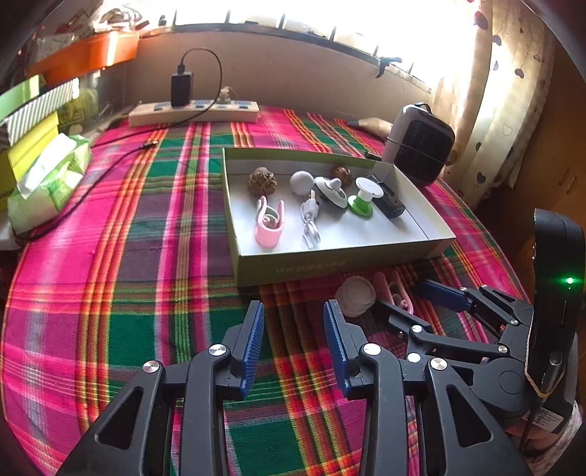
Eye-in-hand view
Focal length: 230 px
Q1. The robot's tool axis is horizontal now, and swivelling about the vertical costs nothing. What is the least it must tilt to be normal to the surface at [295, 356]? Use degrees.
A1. 90

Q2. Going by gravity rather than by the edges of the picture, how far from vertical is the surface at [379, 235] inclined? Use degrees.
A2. 89

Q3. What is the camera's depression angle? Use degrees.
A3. 45

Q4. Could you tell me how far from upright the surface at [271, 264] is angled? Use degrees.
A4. 2

